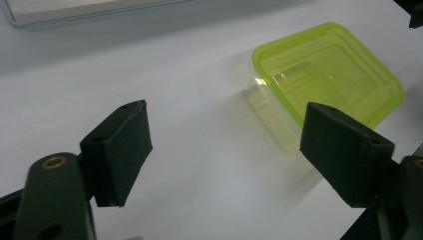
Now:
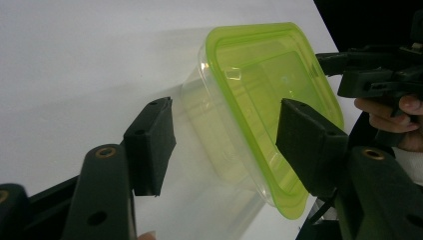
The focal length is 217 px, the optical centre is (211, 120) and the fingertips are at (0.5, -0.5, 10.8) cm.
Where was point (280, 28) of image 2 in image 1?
[317, 30]
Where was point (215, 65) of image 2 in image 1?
[263, 72]
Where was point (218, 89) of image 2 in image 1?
[269, 89]
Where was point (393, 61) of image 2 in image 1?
out of view
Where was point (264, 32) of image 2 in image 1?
[300, 37]
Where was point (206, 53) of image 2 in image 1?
[253, 65]
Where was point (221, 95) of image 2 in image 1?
[272, 93]
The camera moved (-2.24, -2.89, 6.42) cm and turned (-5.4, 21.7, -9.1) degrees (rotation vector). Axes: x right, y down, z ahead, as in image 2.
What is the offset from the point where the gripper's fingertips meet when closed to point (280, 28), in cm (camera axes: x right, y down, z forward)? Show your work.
In image 1: (317, 30)
Lens distortion: small
Without the rotation = (317, 30) rotated by (5.4, -21.7, 9.1) degrees = (243, 27)
Disparity in x = 243 - 280 = -37 px
Pixels from centre = 243 - 211 = 32 px
Depth = (focal length · move right - pixels from centre · move ahead) / disparity = (217 · (-2.24) - 32 · 6.42) / (-37) = (-486.08 - 205.44) / (-37) = -691.52 / (-37) = 18.7 cm
Right of the camera = (x - centre x) · depth / focal length = (280 - 211) · 18.7 / 217 = 5.9 cm
Down from the camera = (y - centre y) · depth / focal length = (28 - 120) · 18.7 / 217 = -7.9 cm
From the fingertips = (right, down, depth) - fingertips = (5.9, -7.9, 18.7) - (0.5, -0.5, 10.8) = (5.4, -7.4, 7.9) cm
Would the fingertips close on that exact spot? no
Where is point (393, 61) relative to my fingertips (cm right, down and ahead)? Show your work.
In image 1: out of view, so can't triangulate
Estimated depth ≈ 22.6 cm
Right of the camera ≈ 19.1 cm
Down from the camera ≈ -6.2 cm
From the fingertips = (right, down, depth) - fingertips = (19.1, -6.2, 22.6) - (0.5, -0.5, 10.8) = (18.6, -5.7, 11.8) cm
Would the fingertips close on that exact spot? no
